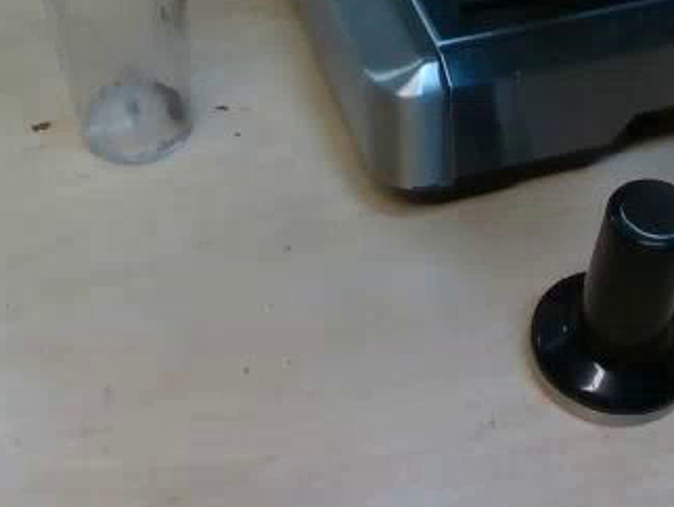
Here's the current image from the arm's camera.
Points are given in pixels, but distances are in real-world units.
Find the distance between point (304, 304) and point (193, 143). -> roughly 81 millimeters
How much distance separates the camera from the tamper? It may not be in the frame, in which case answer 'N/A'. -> roughly 354 millimeters
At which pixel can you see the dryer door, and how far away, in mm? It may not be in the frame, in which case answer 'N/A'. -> N/A
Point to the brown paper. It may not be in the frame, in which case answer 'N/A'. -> N/A
